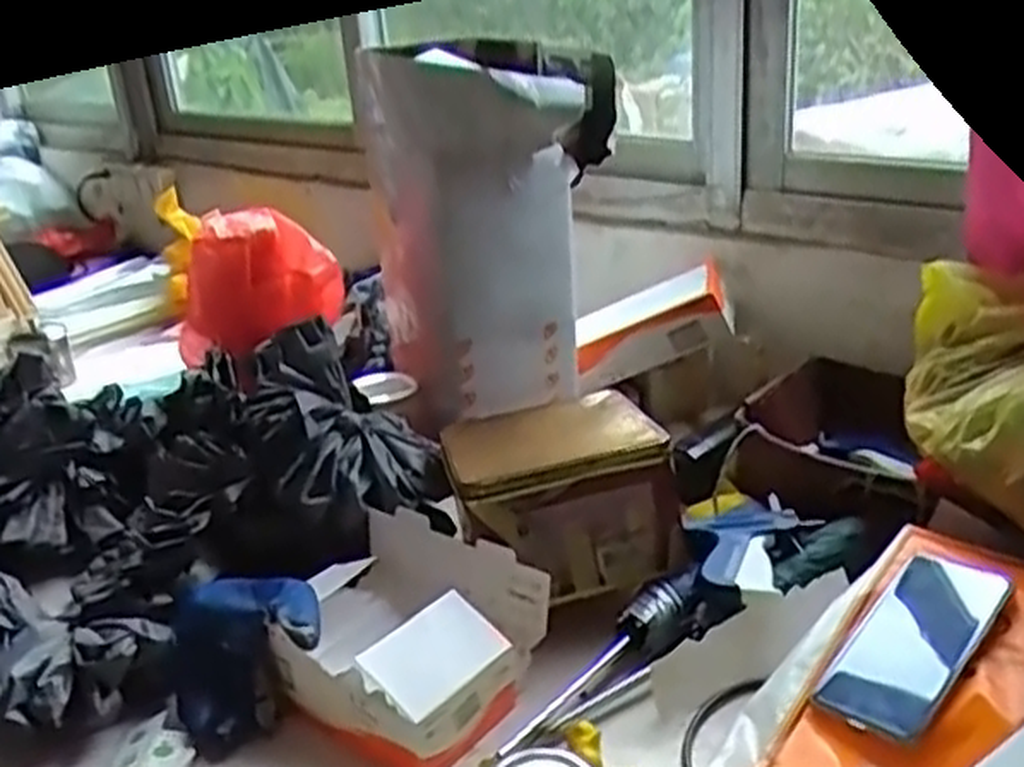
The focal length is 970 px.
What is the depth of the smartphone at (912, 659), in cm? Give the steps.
Opposite edges: (964, 564), (860, 728)
Physical span parallel to the image plane ≈ 13.8 cm
Span in the image = √((964 - 860)² + (728 - 564)²) = 194 px
Depth = focal length · physical span / span in the image = 970 · 13.8 / 194 = 69.0 cm
